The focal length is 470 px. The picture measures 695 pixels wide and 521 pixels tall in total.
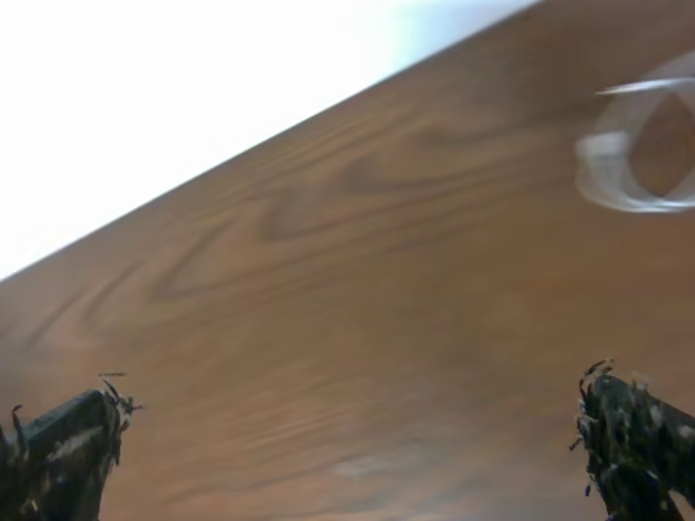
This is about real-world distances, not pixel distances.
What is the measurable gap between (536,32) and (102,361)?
1.682ft

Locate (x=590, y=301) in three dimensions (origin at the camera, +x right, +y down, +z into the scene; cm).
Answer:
(16.5, 2.8, 32.3)

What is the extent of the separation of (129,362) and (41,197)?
0.612ft

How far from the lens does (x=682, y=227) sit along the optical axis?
0.311 metres

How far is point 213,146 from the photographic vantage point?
0.453m

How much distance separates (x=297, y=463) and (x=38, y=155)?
1.135 feet

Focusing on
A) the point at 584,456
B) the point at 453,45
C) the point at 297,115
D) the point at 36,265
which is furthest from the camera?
the point at 36,265

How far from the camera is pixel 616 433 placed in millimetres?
87

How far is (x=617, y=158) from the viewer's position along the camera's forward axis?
0.336 m

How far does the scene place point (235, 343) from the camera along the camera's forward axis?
0.426 meters

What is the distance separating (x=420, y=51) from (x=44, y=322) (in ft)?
1.648

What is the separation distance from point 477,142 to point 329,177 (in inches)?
5.14

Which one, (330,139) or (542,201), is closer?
(542,201)

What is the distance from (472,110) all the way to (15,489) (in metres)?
0.388

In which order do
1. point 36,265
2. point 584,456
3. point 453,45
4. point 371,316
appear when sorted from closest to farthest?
point 584,456 → point 371,316 → point 453,45 → point 36,265

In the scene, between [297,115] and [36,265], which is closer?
[297,115]

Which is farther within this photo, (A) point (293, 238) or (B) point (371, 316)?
(A) point (293, 238)

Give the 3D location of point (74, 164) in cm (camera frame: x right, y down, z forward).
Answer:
(-25.2, -8.9, 42.4)

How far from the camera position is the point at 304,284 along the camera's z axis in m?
0.411

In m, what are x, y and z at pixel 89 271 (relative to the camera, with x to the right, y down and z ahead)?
(-0.293, 0.012, 0.523)

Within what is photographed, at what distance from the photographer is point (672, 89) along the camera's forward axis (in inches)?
13.05

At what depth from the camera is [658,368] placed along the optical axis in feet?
0.981

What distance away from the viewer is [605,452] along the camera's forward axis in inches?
3.54
